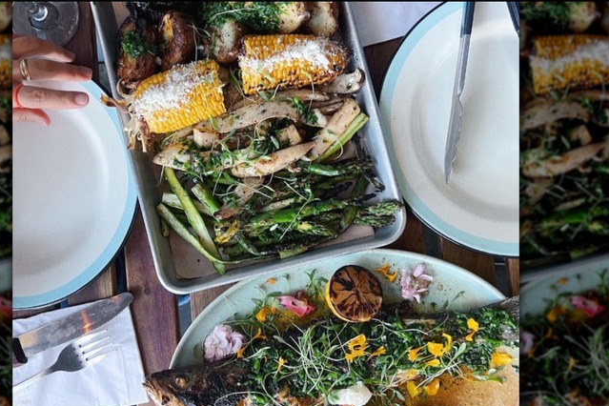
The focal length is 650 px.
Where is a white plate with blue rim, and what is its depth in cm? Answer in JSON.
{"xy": [70, 199], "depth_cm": 68.2}
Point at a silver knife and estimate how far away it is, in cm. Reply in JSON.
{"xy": [68, 327], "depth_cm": 67.6}
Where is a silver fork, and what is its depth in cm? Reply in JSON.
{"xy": [76, 355], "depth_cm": 68.0}
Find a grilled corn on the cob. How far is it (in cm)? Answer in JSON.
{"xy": [289, 61], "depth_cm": 64.5}
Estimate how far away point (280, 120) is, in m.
0.672
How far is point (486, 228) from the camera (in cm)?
67.0
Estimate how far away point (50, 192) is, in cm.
68.2
